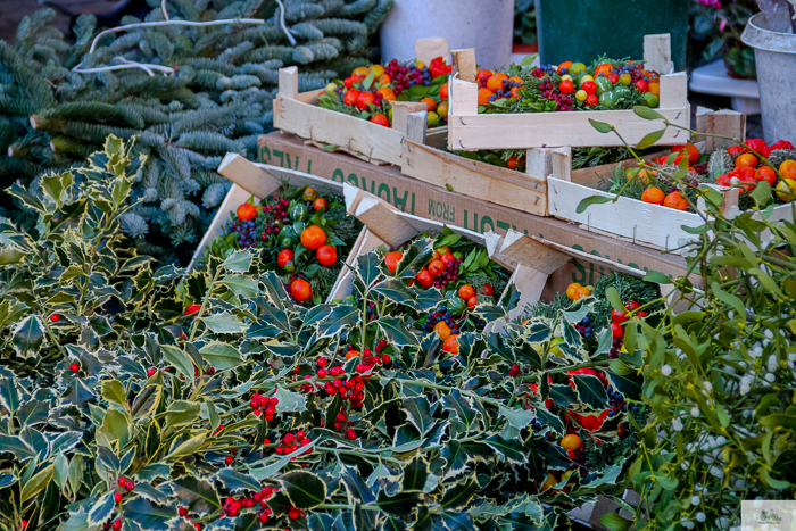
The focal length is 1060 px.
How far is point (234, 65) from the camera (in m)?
2.33
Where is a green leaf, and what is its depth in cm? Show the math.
Pixel: (304, 489)
Endpoints: (281, 476), (324, 499)
Apparent span = √((324 − 281)² + (499 − 476)²) = 49 px
Physical span ≈ 4.5 cm
Distance from the camera = focal length × physical span / apparent span = 1060 × 4.5 / 49 = 97.3 cm
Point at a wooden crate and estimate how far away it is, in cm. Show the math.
Pixel: (569, 123)
Endpoints: (448, 132), (687, 98)
Apparent span = √((687 − 448)² + (132 − 98)²) = 241 px
Physical span ≈ 37.9 cm
Distance from the camera = focal length × physical span / apparent span = 1060 × 37.9 / 241 = 166.7 cm
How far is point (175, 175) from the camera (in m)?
2.01
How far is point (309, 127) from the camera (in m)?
1.97
